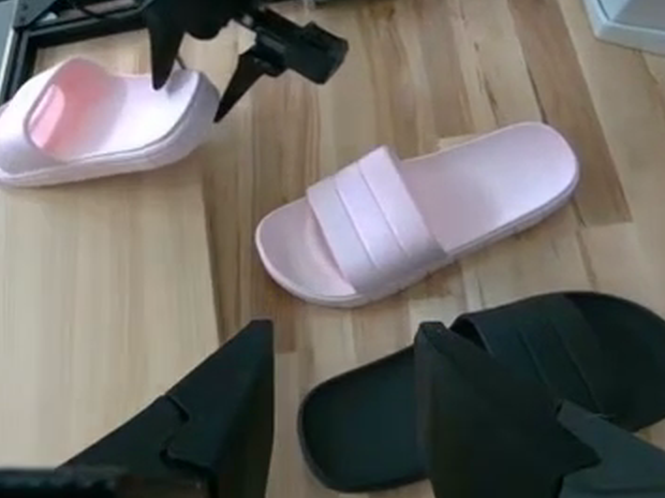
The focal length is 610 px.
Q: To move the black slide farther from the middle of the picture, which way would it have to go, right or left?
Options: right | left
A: right
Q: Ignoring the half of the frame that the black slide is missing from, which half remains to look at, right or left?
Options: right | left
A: right
